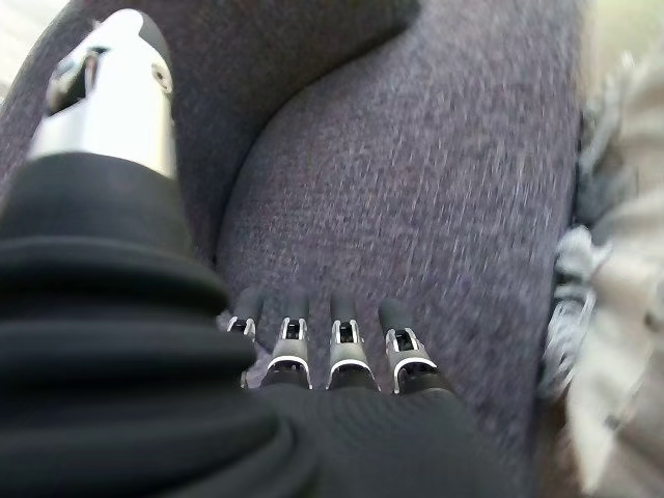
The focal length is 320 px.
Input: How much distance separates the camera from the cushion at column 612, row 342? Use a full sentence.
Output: The scene depth at the cushion at column 612, row 342 is 24.3 cm.
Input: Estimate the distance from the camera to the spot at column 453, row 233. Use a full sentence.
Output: Looking through the camera, the spot at column 453, row 233 is about 29.8 cm away.
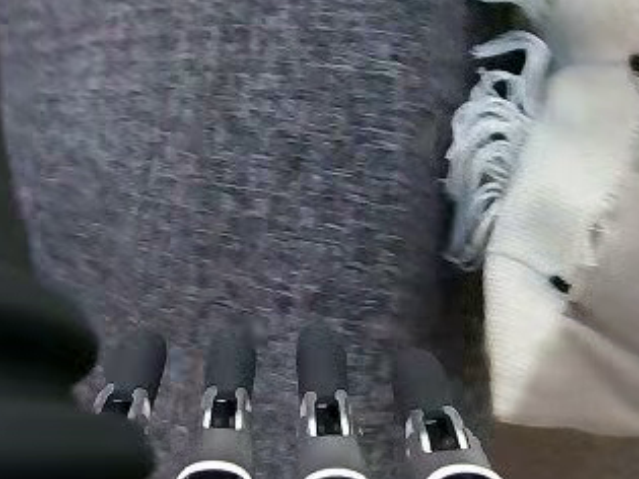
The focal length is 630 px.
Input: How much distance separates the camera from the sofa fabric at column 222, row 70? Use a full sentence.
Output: The scene depth at the sofa fabric at column 222, row 70 is 26.6 cm.
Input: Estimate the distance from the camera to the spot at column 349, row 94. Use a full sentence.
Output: Looking through the camera, the spot at column 349, row 94 is about 23.8 cm away.
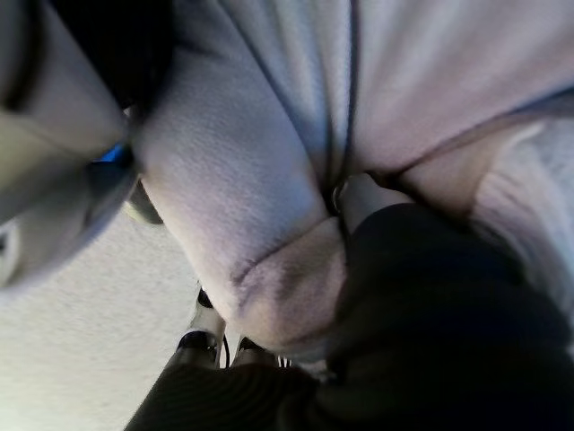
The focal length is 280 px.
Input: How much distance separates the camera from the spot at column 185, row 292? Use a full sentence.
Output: The scene depth at the spot at column 185, row 292 is 38.5 cm.
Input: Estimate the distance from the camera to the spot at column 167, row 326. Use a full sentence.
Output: Looking through the camera, the spot at column 167, row 326 is about 38.5 cm away.
